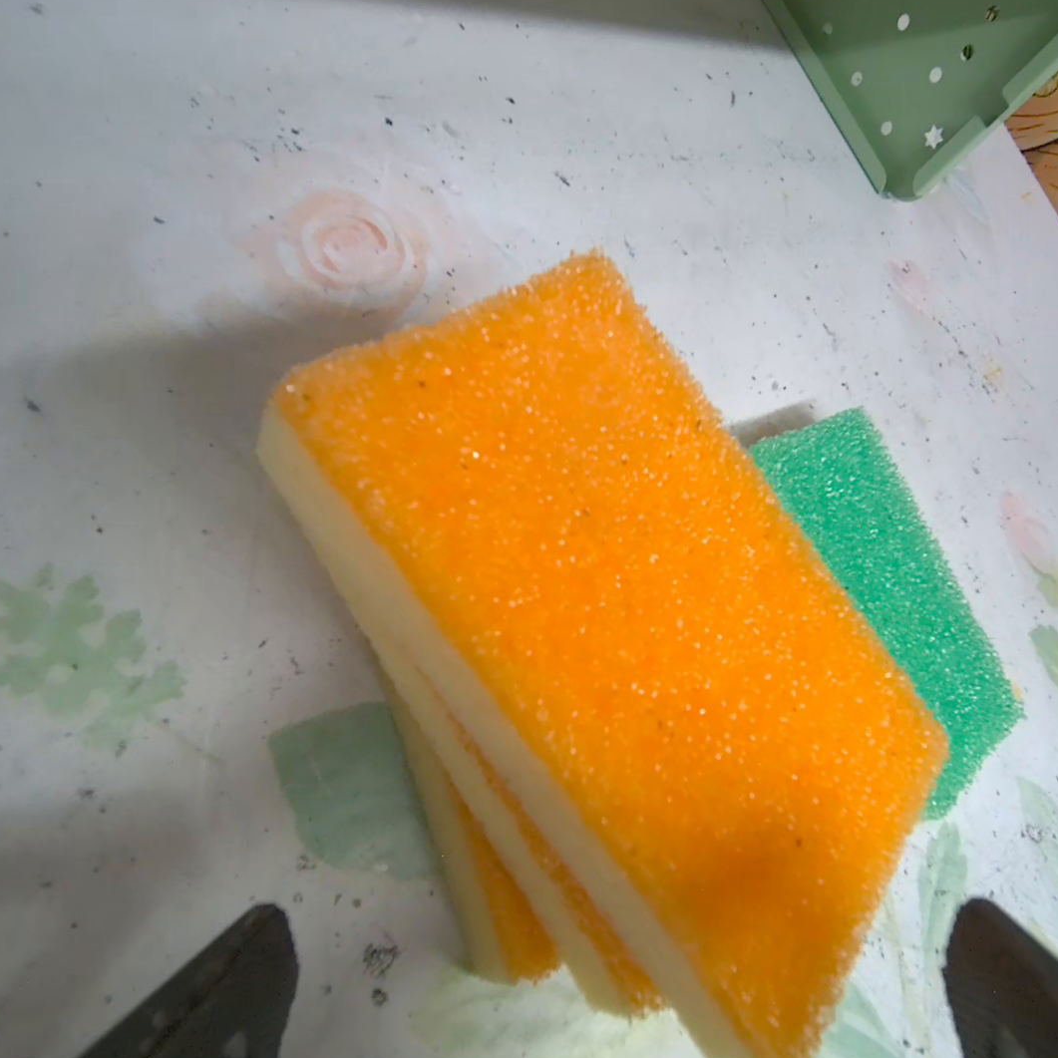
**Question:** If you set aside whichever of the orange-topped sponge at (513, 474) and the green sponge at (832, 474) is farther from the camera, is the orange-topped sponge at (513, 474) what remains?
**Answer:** Yes.

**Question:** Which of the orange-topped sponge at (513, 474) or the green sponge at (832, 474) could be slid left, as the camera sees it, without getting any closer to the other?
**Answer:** The orange-topped sponge.

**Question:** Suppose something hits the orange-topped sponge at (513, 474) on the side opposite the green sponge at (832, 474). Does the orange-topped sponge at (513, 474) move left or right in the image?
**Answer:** Right.

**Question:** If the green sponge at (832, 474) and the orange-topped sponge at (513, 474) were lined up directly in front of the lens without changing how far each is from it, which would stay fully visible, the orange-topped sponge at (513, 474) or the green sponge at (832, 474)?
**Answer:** The orange-topped sponge.

